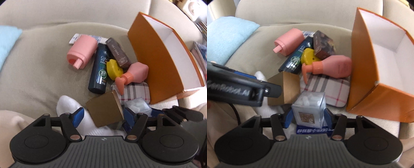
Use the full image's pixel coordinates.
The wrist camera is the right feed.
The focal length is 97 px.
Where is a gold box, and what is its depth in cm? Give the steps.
Pixel: (284, 89)
Edges: (283, 71), (284, 104)
Span in the image = √((284 - 283)² + (104 - 71)²) = 33 px
Actual span ≈ 5.6 cm
Depth = focal length · actual span / span in the image = 97 · 5.6 / 33 = 16.5 cm
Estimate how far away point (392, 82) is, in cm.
19.9
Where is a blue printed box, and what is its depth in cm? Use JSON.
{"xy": [314, 130], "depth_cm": 13.8}
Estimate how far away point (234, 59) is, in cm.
28.2
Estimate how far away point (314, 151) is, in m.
0.044
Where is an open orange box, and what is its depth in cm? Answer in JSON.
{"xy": [375, 72], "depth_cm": 8.3}
